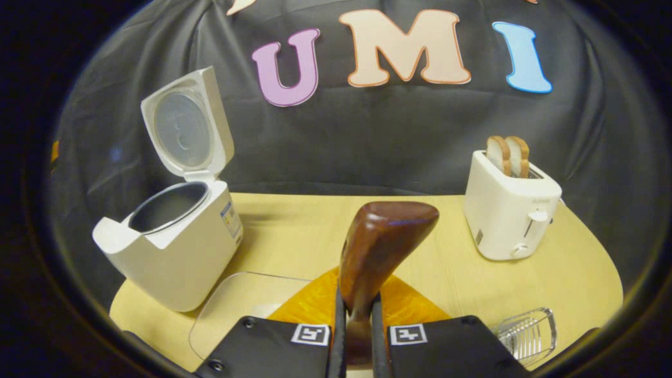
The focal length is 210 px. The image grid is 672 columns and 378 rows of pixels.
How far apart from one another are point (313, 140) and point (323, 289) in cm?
62.9

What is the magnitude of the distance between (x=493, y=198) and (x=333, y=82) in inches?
22.24

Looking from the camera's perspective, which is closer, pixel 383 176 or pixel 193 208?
pixel 193 208

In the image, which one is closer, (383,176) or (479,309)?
(479,309)

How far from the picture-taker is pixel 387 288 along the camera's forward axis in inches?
4.30

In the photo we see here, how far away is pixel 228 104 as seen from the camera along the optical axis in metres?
0.67

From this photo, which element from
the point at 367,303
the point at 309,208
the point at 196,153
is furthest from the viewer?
the point at 309,208

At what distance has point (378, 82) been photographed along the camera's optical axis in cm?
53.3

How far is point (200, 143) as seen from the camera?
0.34m

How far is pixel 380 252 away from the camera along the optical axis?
7.7 centimetres

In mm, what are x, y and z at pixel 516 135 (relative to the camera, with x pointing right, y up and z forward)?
(541, 184, 433)

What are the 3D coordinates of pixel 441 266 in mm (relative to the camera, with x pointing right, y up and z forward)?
(182, -158, 311)

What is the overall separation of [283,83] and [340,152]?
336mm

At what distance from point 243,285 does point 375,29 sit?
0.81 metres

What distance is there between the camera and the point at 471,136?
0.51 metres

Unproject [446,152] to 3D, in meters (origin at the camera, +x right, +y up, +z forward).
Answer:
(0.338, 0.128, 0.566)

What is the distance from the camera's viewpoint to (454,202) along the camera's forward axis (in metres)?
0.49

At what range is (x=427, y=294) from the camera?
26.4 centimetres

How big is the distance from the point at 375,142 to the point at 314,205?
0.947ft

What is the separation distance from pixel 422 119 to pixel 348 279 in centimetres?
59.2

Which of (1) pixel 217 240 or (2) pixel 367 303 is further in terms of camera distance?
(1) pixel 217 240

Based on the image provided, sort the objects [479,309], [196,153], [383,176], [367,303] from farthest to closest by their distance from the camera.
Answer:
[383,176] > [196,153] > [479,309] > [367,303]

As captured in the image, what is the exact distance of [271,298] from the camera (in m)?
0.29
